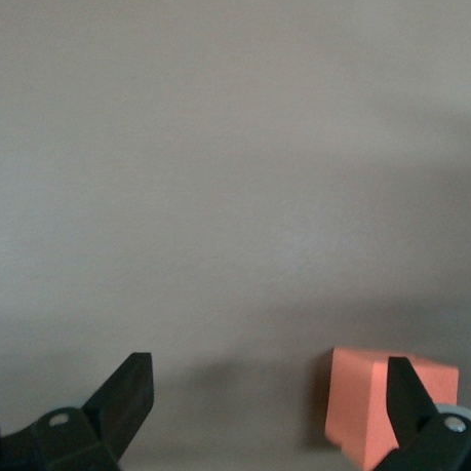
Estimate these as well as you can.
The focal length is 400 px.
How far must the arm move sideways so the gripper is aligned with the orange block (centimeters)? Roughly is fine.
5 cm to the right
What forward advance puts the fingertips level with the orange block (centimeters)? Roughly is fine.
Approximately 6 cm
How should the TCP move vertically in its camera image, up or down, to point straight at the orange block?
Down
